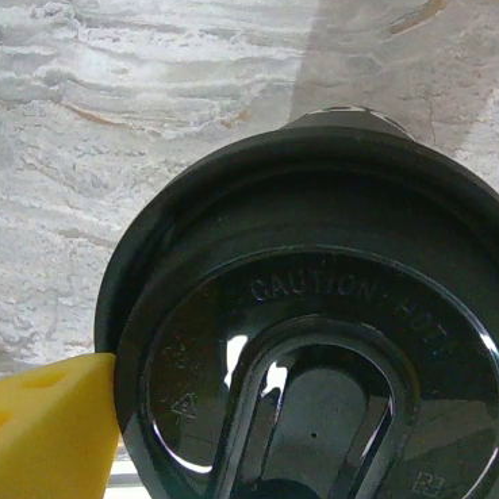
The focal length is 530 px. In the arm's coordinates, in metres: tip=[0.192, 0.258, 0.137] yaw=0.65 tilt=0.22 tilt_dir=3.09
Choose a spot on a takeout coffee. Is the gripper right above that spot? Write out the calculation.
Takeout coffee: pixel (323, 257)
Spot straight below the gripper: (324, 376)
Offset right in the picture ≈ 0.001 m
Offset up in the picture ≈ 0.027 m
Picture right, in the arm's axes = (cos(yaw), sin(yaw)) = (cos(0.65), sin(0.65)) = (0.796, 0.605)
Picture up, in the arm's axes = (-sin(yaw), cos(yaw)) = (-0.605, 0.796)
Move = offset right × picture right + offset up × picture up = 0.001 × (0.796, 0.605) + 0.027 × (-0.605, 0.796) = (-0.016, 0.022) m
Target = tip + move = (0.192, 0.258) + (-0.016, 0.022) = (0.176, 0.280) m
Distance to move = √((-0.016)² + 0.022²) = 0.027 m
Lined up (within 0.02 m)? 0.027 ≥ 0.02, so no
